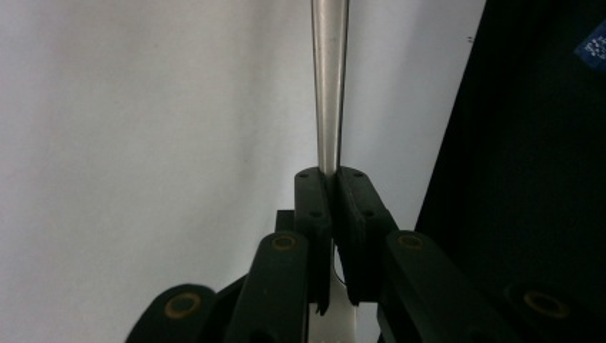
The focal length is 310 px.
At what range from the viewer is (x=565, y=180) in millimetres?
170

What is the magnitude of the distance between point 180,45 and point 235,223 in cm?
8.6

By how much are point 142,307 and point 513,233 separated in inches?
7.91

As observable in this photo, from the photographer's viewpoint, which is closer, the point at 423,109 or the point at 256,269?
the point at 256,269

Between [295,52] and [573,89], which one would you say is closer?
[295,52]

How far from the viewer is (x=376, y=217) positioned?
0.227ft

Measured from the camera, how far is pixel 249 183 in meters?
0.15

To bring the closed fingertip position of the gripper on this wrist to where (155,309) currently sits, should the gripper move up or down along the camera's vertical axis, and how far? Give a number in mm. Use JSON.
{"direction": "down", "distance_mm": 17}

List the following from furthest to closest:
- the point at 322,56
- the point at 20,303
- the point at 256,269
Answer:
the point at 20,303, the point at 322,56, the point at 256,269

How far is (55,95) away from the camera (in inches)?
5.41

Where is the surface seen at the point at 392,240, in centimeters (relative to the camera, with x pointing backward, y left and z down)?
(-6.5, -1.9, 1.5)

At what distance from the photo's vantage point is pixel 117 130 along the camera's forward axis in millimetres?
140

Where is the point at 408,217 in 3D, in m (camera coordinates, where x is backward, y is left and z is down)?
(-0.153, -0.053, 0.023)

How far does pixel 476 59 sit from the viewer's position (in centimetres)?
15.8

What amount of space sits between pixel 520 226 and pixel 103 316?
0.22 meters

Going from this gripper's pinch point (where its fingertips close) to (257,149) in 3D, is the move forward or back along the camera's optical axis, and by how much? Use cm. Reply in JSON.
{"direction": "forward", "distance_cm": 3.3}

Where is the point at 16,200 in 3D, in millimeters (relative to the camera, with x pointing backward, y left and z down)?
(-138, 129, 13)

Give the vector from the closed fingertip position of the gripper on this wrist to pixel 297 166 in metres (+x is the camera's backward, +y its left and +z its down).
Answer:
(-0.035, 0.012, -0.009)

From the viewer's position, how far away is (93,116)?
0.457ft

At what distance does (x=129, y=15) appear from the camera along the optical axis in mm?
138

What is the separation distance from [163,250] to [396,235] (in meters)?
0.12

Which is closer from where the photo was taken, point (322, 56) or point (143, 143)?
point (322, 56)

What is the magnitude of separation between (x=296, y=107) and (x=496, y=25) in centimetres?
11.5

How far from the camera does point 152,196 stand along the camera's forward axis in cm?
14.3

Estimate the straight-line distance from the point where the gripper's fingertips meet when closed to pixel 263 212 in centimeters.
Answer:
4.7

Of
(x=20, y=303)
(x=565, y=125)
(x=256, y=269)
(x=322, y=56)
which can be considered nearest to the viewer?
(x=256, y=269)

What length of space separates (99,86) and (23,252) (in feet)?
0.27
